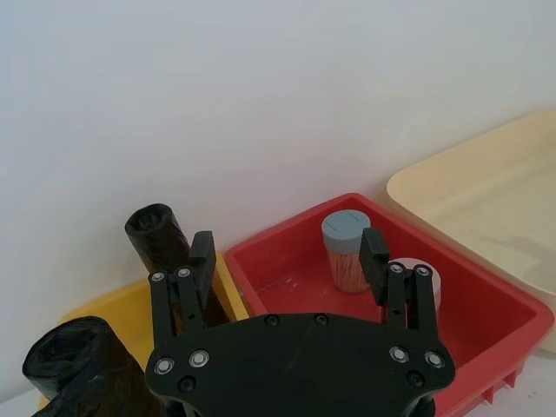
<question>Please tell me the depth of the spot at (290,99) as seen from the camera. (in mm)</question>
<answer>358 mm</answer>
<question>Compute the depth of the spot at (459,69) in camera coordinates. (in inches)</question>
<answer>17.3 in</answer>
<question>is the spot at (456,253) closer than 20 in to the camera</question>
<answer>Yes</answer>
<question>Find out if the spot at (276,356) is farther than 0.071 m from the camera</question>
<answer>Yes</answer>
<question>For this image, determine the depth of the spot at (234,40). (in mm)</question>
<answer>313 mm</answer>
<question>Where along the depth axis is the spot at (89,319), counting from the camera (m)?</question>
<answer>0.201 m</answer>
